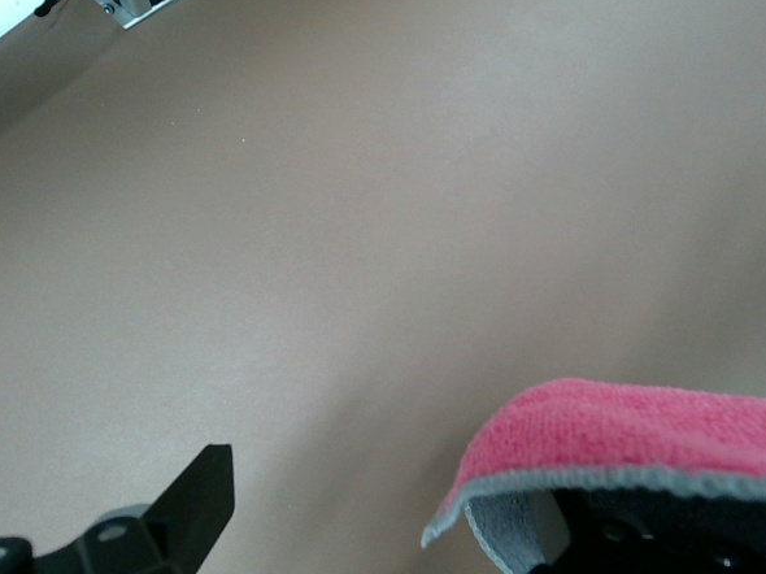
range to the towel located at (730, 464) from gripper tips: 9.8 centimetres
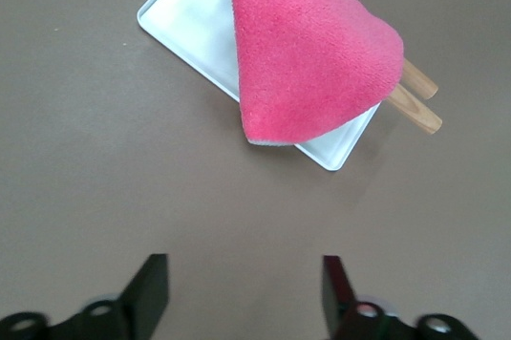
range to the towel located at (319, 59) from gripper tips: 14.1 centimetres
